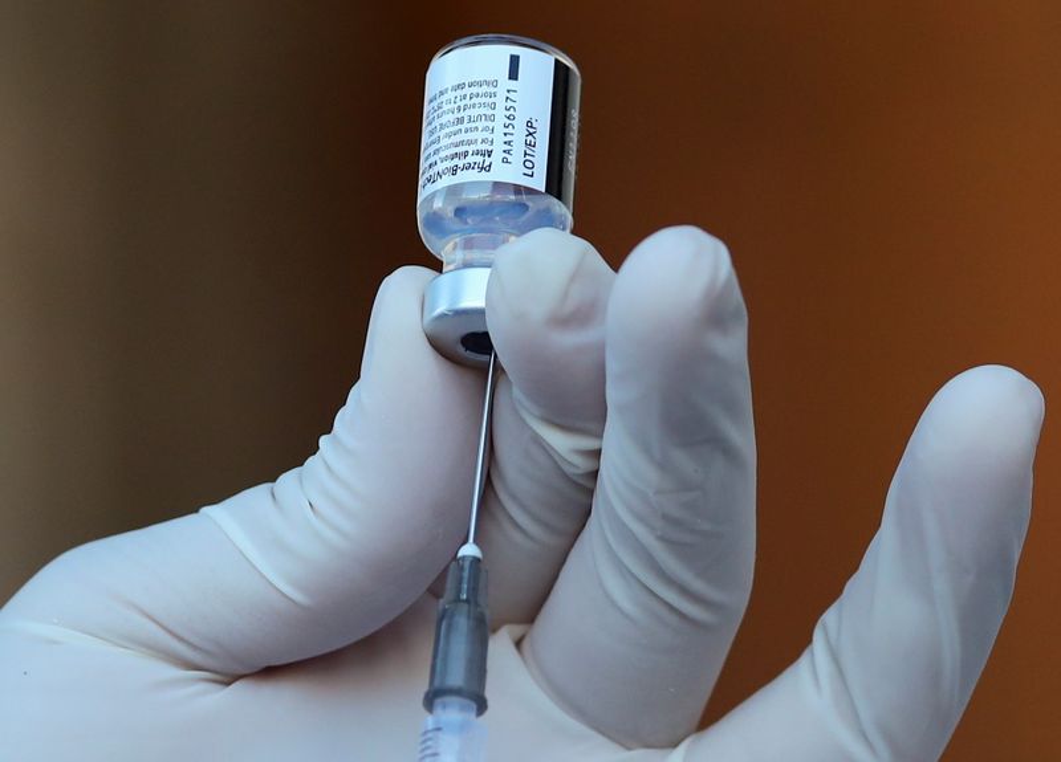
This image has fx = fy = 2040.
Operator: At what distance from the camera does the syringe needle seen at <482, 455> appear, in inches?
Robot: 8.4 in
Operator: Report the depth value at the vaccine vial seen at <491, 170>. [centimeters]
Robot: 21.2 cm
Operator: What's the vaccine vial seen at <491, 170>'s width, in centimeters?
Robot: 1.6 cm
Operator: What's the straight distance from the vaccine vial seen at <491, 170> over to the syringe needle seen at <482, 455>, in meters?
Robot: 0.030 m
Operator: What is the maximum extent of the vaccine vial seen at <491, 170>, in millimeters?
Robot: 35 mm
